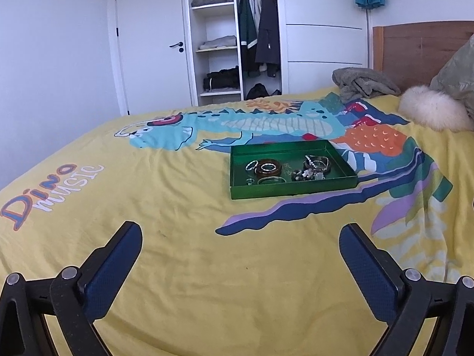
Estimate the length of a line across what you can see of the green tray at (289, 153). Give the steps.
Real span ≈ 31.3 cm
Edge pixels: (229, 172), (348, 164)
Span in pixels = √((348 - 229)² + (172 - 164)²) = 119 px
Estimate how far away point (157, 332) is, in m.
0.235
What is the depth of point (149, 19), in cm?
207.4
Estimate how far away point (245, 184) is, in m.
0.560
